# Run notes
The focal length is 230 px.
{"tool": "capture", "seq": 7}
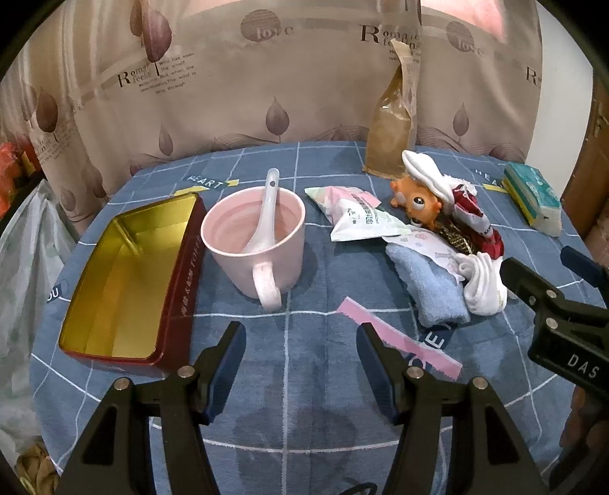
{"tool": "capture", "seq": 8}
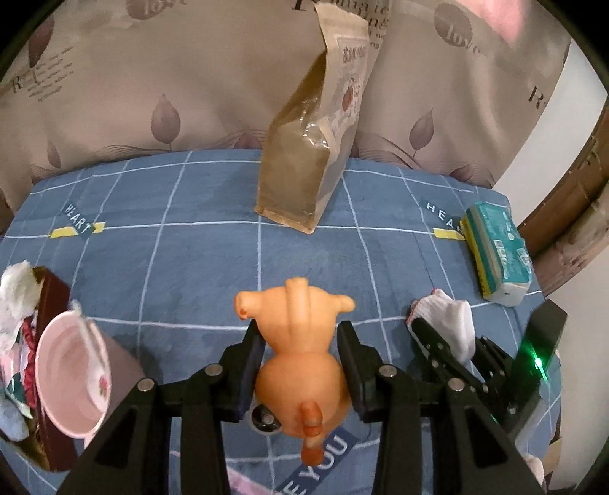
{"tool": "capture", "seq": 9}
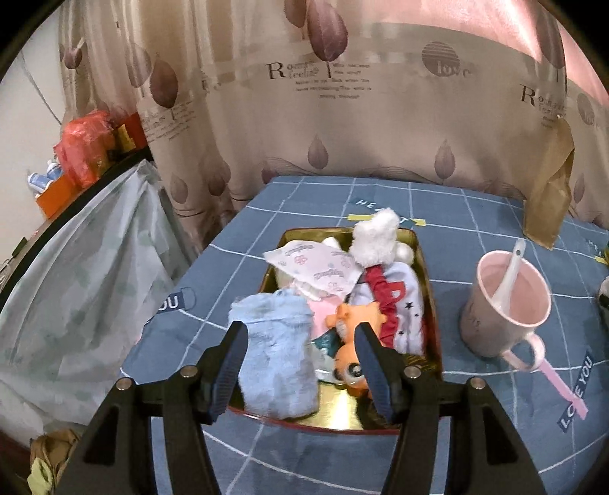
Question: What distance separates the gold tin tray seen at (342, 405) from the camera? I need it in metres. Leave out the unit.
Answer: 0.185

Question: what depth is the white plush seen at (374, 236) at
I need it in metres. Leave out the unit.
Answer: 0.237

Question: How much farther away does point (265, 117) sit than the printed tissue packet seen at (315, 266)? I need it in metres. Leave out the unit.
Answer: 0.215

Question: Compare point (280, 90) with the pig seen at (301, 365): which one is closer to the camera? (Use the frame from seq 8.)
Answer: pig seen at (301, 365)

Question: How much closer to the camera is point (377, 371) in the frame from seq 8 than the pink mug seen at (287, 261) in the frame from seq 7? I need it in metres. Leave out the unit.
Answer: 0.123

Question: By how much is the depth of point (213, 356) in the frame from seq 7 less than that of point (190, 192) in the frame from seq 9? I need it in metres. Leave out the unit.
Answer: 0.488

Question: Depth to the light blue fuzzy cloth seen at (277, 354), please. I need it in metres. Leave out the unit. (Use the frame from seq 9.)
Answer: 0.177

